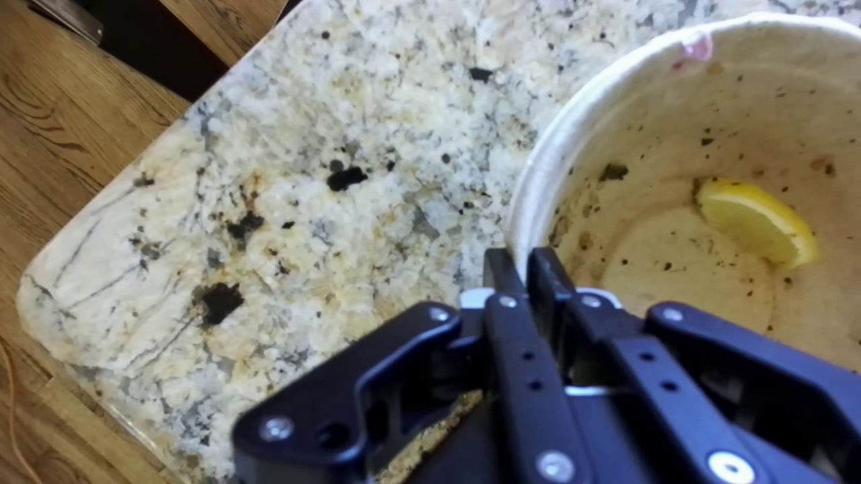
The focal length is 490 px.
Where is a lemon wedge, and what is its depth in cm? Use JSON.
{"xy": [756, 222], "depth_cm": 20.7}
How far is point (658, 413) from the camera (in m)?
0.083
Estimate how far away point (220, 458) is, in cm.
7.7
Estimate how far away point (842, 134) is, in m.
0.192
